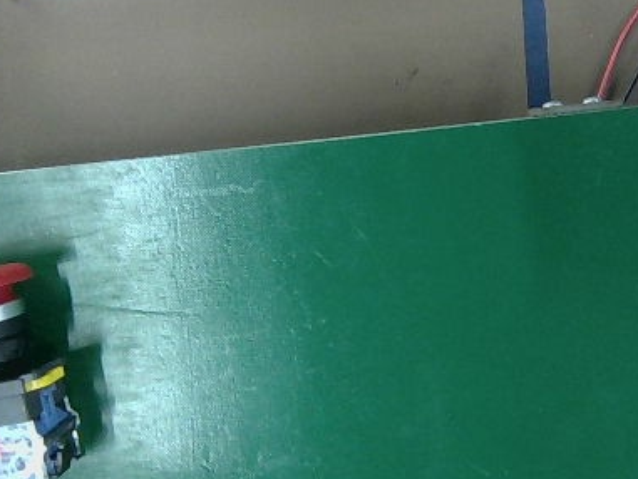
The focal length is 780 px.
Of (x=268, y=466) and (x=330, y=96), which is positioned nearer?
(x=268, y=466)

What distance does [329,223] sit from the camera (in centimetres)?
29.0

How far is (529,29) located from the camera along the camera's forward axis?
34.2cm

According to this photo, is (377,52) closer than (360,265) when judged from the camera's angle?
No

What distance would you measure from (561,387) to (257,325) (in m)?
0.116

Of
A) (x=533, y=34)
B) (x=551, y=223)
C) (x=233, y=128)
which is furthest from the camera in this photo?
(x=233, y=128)

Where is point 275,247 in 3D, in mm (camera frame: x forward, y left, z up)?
(294, 16, -3)

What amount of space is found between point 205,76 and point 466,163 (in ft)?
0.466

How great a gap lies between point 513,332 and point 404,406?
4.9 centimetres

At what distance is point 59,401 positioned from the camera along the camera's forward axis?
30.0cm

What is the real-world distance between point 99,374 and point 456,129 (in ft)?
0.534

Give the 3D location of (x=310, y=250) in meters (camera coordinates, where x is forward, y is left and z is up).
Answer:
(0.292, 0.003, -0.004)

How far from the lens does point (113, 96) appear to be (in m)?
0.371

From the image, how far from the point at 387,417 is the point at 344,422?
16 mm

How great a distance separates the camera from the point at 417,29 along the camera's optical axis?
349 mm

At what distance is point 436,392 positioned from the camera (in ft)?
0.940

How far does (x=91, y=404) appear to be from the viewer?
1.009ft

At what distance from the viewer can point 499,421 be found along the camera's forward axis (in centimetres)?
28.3

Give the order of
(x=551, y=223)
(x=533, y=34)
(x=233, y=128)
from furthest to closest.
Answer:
(x=233, y=128)
(x=533, y=34)
(x=551, y=223)

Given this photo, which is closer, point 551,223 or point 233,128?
point 551,223

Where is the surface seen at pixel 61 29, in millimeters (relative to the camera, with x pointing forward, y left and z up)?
(373, 117, 96)

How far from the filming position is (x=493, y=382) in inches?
11.16

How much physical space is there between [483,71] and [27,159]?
0.700ft
